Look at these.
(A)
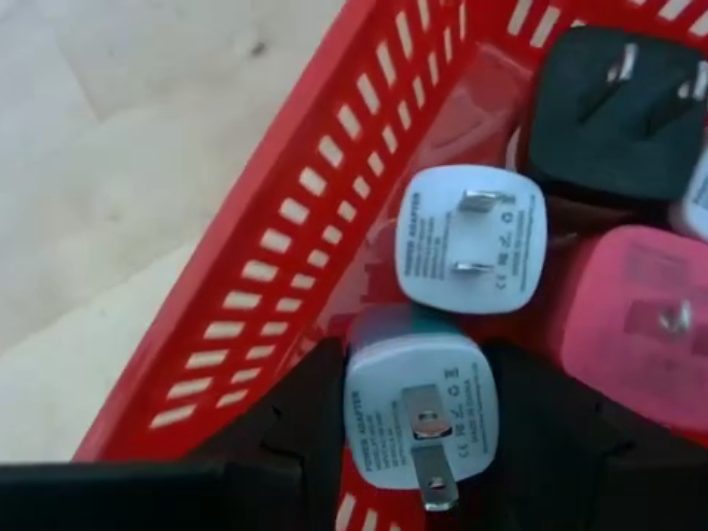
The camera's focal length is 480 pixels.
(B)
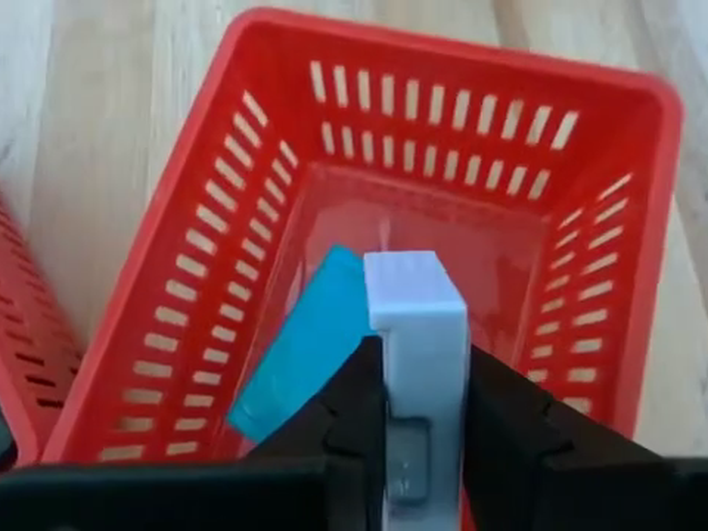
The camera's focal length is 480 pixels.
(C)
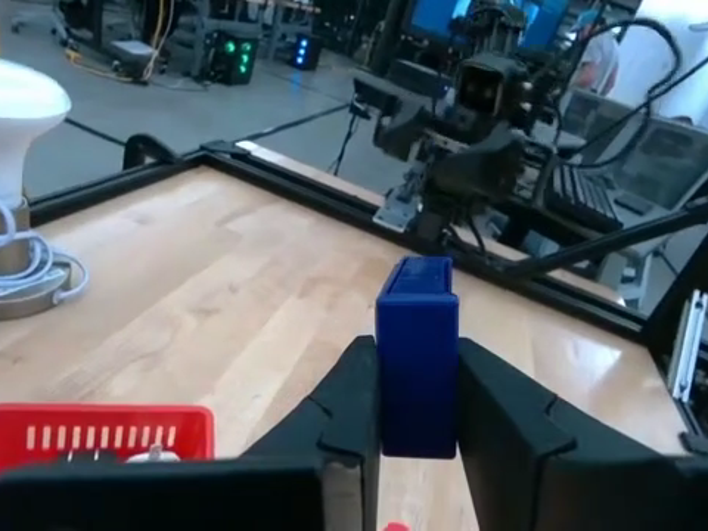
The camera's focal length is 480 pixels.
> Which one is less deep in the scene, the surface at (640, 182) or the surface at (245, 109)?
the surface at (640, 182)
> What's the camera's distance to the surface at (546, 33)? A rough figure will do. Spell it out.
one hundred thirty-seven centimetres
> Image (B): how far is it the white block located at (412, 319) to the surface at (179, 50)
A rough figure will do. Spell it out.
eighteen centimetres
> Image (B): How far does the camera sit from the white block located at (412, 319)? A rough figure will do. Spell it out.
seven centimetres
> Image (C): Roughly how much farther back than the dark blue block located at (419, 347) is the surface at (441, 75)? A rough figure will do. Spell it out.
one hundred six centimetres
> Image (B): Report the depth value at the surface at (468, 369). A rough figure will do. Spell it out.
eight centimetres
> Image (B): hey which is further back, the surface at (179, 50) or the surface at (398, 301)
the surface at (179, 50)
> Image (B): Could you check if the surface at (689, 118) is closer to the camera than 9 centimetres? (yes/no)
no
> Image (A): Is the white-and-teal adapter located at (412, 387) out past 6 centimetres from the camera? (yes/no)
yes
